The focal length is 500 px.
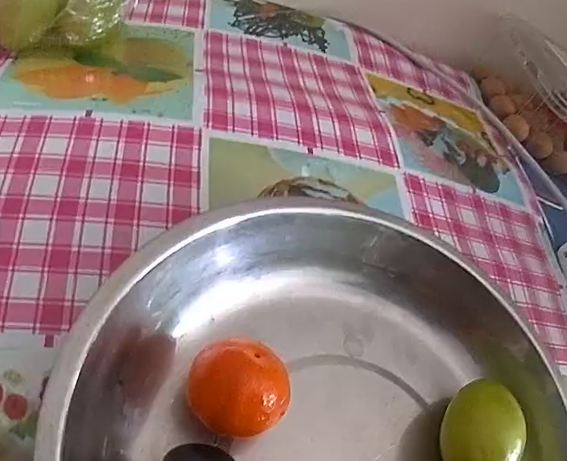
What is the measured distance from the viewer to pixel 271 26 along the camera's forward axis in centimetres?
37.2

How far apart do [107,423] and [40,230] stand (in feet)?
0.31

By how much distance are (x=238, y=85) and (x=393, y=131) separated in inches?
4.17

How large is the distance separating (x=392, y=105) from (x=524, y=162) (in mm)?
136

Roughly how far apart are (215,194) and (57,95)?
10.9 cm

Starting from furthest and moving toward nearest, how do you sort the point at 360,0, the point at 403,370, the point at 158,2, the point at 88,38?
the point at 360,0, the point at 158,2, the point at 88,38, the point at 403,370

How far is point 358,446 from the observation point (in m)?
0.19

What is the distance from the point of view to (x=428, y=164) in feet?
1.05

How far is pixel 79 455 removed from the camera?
0.419ft

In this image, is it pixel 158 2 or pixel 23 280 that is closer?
pixel 23 280

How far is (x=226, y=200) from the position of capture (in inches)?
9.52

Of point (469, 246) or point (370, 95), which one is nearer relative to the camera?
point (469, 246)

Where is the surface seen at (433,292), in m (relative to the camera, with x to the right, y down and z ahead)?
(0.073, 0.028, 0.232)

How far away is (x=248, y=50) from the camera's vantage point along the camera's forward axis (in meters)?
0.34

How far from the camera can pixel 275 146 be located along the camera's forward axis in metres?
0.28

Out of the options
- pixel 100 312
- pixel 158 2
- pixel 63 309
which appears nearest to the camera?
pixel 100 312

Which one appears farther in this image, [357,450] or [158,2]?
[158,2]

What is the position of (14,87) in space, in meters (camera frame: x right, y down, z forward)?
(-0.146, -0.091, 0.243)

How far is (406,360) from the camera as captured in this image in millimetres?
219

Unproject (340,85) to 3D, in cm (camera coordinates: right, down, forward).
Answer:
(4.0, -10.9, 35.3)

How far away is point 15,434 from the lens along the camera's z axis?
5.67 inches

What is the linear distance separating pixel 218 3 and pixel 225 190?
0.21 m

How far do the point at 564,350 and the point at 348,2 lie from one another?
1.096 feet
